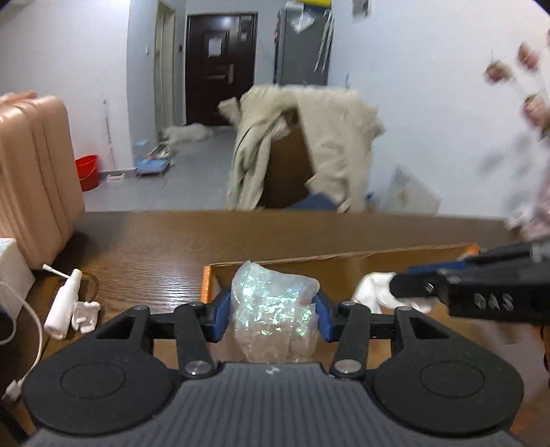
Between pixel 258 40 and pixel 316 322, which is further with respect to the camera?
pixel 258 40

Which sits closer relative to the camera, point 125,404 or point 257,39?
point 125,404

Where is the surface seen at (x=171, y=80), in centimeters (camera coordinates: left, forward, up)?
(150.2, 306.7, 217.4)

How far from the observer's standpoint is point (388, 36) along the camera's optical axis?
114.3 cm

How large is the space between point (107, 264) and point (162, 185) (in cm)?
211.0

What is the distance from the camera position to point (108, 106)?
6.084ft

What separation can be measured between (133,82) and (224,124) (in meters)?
2.17

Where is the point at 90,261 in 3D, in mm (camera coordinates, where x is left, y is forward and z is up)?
(264, 298, -46)

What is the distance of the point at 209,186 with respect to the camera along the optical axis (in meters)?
2.22

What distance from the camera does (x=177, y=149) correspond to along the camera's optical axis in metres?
3.11

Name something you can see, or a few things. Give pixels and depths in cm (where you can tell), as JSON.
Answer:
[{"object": "open cardboard box", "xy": [343, 266], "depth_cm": 25.1}, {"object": "brown wooden tabletop", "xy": [154, 248], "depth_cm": 33.7}, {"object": "white spray bottle", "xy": [63, 305], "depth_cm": 20.1}, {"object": "small crumpled tissue", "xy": [86, 315], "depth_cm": 20.3}, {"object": "glittery clear bag", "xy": [273, 305]}, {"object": "white cable", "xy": [41, 340]}]

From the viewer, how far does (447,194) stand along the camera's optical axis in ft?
2.99

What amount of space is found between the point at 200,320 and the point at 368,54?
6.577 feet

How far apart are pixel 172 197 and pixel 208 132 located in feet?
6.24

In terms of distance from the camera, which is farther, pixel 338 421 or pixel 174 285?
pixel 174 285

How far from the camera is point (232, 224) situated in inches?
15.83

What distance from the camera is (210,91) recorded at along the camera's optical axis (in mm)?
3780

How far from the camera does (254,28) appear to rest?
3233mm
